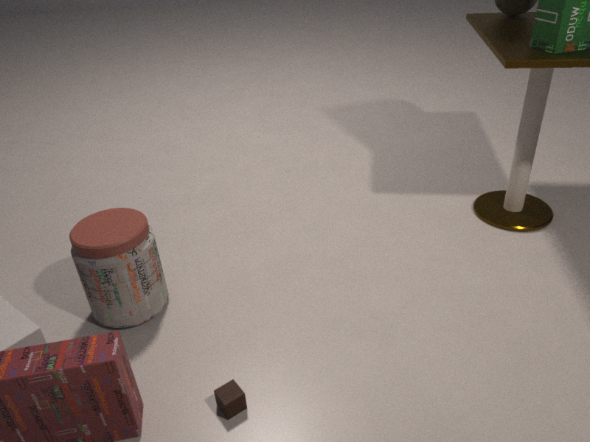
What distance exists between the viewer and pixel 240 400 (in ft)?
1.469

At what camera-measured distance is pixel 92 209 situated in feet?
2.601

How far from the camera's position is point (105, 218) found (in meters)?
0.544

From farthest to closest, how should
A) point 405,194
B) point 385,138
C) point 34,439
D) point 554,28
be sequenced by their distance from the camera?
point 385,138, point 405,194, point 554,28, point 34,439

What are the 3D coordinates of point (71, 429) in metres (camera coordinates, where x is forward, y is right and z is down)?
(0.417, -0.188, 0.176)

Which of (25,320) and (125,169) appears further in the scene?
(125,169)

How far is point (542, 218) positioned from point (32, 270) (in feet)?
2.296

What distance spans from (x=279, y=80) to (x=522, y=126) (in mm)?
824

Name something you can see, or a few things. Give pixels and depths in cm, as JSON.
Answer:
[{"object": "block", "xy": [230, 399], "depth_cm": 44.2}, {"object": "jar", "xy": [119, 267], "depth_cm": 50.9}]

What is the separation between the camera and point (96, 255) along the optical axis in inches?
19.74

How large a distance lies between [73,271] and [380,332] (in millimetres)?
407

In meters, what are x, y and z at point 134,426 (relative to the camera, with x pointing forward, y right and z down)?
(0.431, -0.140, 0.180)

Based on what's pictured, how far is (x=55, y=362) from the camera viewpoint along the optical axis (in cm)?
38.9

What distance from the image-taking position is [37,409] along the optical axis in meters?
0.398

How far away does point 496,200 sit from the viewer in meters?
0.737

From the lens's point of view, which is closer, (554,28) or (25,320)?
(554,28)

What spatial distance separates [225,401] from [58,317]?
0.849 ft

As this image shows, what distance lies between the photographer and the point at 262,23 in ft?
6.803
